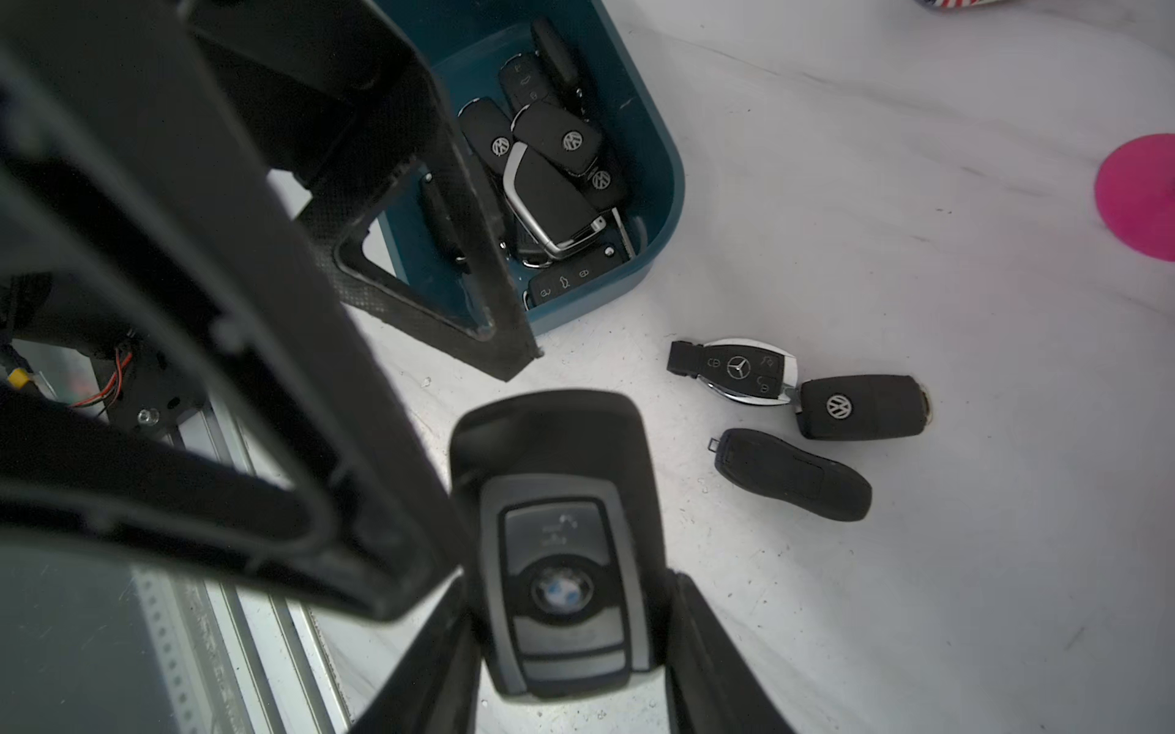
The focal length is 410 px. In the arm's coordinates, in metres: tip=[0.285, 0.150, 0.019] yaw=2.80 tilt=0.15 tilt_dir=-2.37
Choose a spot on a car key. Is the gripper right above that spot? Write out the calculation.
Car key: at (748, 370)
Where the gripper would land: (575, 601)
Gap right in the picture ≈ 0.114 m
Gap up in the picture ≈ -0.003 m
Picture right, in the arm's axes = (cos(yaw), sin(yaw)) = (cos(2.80), sin(2.80)) = (-0.942, 0.335)
Picture up, in the arm's axes = (-sin(yaw), cos(yaw)) = (-0.335, -0.942)
Move = gap right × picture right + gap up × picture up = 0.114 × (-0.942, 0.335) + (-0.003) × (-0.335, -0.942) = (-0.106, 0.041) m
Target = tip + move = (0.285, 0.150) + (-0.106, 0.041) = (0.179, 0.191) m
Length of the move = √((-0.106)² + 0.041²) = 0.114 m
Lined up (within 0.02 m)? 0.114 ≥ 0.02, so no
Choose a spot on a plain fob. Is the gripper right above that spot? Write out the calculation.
Plain fob: at (760, 462)
Where the gripper would land: (575, 601)
Gap right in the picture ≈ 0.117 m
Gap up in the picture ≈ -0.048 m, ignoring height (the point only appears above the landing spot because of the viewpoint)
Picture right, in the arm's axes = (cos(yaw), sin(yaw)) = (cos(2.80), sin(2.80)) = (-0.942, 0.335)
Picture up, in the arm's axes = (-sin(yaw), cos(yaw)) = (-0.335, -0.942)
Move = gap right × picture right + gap up × picture up = 0.117 × (-0.942, 0.335) + (-0.048) × (-0.335, -0.942) = (-0.094, 0.084) m
Target = tip + move = (0.285, 0.150) + (-0.094, 0.084) = (0.191, 0.234) m
Length of the move = √((-0.094)² + 0.084²) = 0.126 m
Lined up (within 0.02 m)? 0.126 ≥ 0.02, so no
